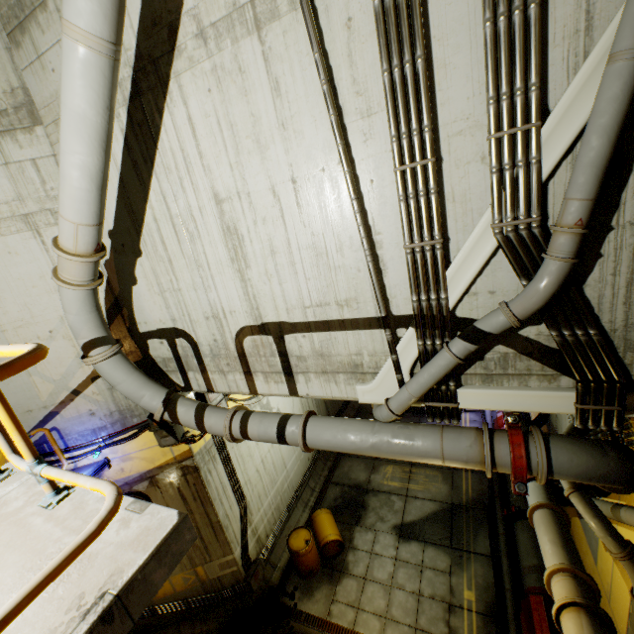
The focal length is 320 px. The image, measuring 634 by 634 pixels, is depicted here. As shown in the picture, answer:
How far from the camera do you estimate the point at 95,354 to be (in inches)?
209

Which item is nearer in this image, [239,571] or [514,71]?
[514,71]

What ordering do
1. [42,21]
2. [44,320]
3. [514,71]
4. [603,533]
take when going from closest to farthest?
1. [514,71]
2. [603,533]
3. [42,21]
4. [44,320]

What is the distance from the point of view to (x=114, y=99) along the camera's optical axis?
11.8 feet

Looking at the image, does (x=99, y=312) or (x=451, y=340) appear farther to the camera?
(x=99, y=312)

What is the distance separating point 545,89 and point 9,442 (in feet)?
18.0

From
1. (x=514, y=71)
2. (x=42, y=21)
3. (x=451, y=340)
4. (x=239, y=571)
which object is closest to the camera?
(x=514, y=71)

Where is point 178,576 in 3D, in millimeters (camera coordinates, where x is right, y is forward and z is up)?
(-3641, 8352, -6825)

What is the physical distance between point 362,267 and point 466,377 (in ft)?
6.50

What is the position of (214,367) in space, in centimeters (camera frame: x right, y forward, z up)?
(-193, 595, -94)

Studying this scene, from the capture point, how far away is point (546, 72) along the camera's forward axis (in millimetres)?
2838

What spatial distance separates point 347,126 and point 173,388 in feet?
17.1

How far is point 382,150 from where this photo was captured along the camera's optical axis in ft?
11.7

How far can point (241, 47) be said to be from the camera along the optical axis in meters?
3.74

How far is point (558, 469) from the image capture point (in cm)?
353

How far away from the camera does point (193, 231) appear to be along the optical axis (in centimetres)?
499

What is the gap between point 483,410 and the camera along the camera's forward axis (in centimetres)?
1466

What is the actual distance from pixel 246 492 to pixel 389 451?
653 cm

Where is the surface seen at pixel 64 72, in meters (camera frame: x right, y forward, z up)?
(-2.61, 3.28, 2.53)

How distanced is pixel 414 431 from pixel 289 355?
2171mm

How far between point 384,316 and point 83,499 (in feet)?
11.4

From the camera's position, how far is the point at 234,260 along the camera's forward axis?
4.89 meters
